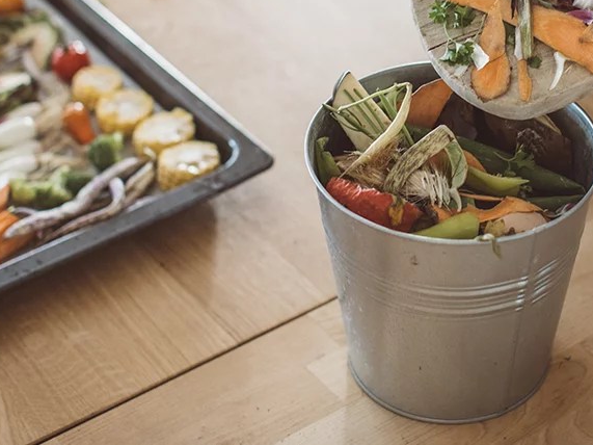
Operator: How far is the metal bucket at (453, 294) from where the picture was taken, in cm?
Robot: 117
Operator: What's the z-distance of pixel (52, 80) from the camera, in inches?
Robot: 62
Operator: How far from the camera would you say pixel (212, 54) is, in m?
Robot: 1.62
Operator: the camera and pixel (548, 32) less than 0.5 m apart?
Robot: no
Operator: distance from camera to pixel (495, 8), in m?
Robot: 1.26
